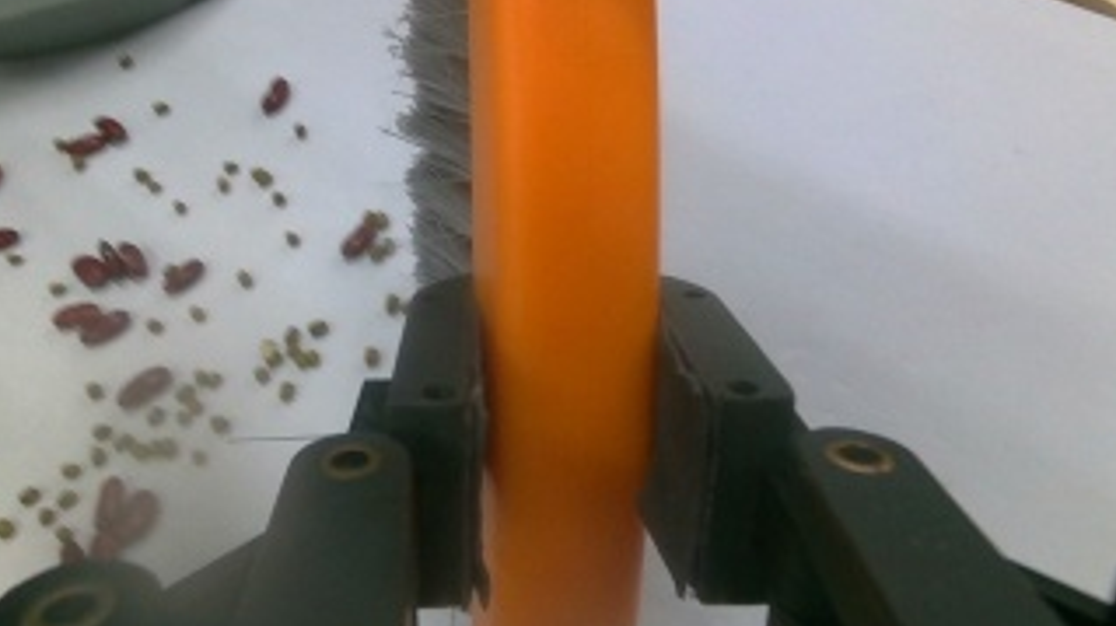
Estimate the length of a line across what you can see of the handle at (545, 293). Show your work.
Actual size ≈ 2.1 cm
Edges: (478, 294), (657, 293)
Size in the image = sqrt((657 - 478)^2 + (294 - 293)^2) = 179 px
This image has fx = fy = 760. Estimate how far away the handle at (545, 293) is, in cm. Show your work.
Distance = focal length * actual size / size in the image = 760 * 2.1 / 179 = 8.9 cm
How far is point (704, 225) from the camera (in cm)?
24.5
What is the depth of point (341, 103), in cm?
29.6
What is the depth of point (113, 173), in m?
0.286
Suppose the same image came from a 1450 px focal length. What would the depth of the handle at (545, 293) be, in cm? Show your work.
Distance = focal length * actual size / size in the image = 1450 * 2.1 / 179 = 17.0 cm
